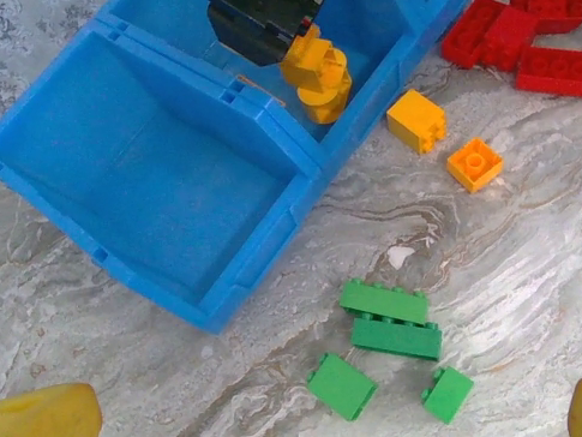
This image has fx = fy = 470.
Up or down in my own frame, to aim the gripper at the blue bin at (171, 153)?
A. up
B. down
B.
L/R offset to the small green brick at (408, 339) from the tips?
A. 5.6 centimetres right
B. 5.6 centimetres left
A.
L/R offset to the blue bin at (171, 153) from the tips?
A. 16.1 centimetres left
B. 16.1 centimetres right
A.
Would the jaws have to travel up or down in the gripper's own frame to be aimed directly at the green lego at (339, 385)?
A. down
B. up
A.
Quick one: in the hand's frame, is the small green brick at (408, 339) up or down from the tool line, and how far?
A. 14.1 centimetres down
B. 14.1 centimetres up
A.
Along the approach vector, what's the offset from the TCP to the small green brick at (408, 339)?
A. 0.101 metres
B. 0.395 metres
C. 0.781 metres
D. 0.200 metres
D.
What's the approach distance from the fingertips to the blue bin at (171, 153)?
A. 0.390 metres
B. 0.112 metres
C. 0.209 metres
A.
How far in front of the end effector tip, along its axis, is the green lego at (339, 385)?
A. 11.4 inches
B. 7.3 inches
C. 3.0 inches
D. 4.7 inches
B.
